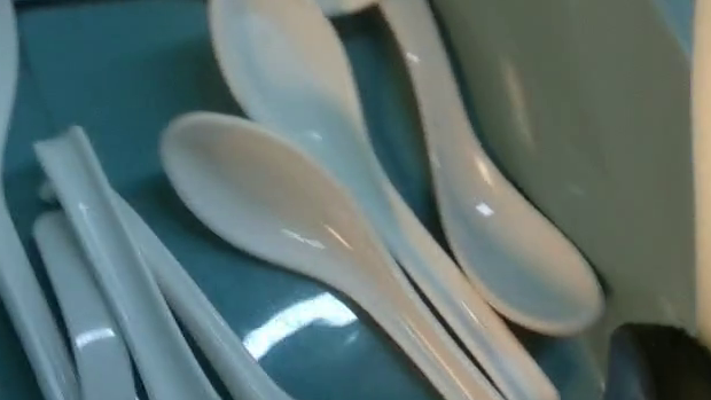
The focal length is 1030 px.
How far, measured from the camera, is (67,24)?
1.046 feet

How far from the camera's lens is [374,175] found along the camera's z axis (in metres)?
0.312

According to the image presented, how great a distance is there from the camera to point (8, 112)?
0.297 metres

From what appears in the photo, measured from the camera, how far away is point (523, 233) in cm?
31.9

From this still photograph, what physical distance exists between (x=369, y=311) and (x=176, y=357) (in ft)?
0.191

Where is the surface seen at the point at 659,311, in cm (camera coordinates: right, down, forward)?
(8.8, 3.2, 30.4)

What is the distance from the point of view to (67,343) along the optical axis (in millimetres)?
283

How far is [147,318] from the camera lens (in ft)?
0.933

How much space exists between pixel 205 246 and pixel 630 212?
12.4 centimetres

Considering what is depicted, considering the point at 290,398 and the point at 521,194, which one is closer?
the point at 290,398

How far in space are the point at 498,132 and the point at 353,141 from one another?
54 millimetres

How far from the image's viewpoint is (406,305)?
0.303 meters

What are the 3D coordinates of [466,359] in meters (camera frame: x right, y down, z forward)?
(0.032, 0.046, 0.305)

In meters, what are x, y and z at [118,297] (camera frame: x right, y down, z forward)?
(-0.065, 0.026, 0.284)

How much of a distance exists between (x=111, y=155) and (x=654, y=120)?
157mm

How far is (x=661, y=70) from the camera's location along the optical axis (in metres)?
0.278

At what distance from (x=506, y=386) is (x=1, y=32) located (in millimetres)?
180

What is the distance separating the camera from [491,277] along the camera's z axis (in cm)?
31.4

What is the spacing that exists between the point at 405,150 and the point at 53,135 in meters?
0.109
